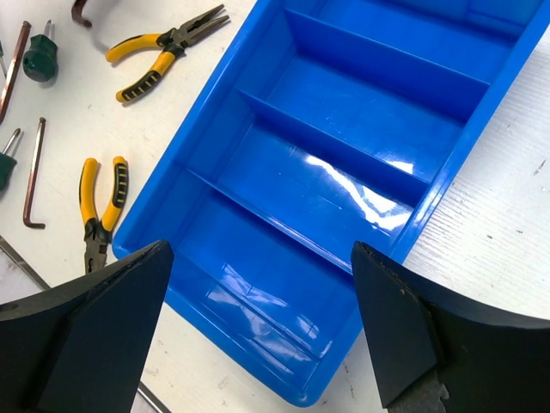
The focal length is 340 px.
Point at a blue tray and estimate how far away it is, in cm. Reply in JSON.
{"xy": [340, 114], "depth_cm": 31.8}
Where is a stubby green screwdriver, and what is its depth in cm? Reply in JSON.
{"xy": [40, 56], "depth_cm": 42.6}
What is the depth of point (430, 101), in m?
0.286
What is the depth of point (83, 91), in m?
0.427
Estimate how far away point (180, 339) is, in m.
0.335
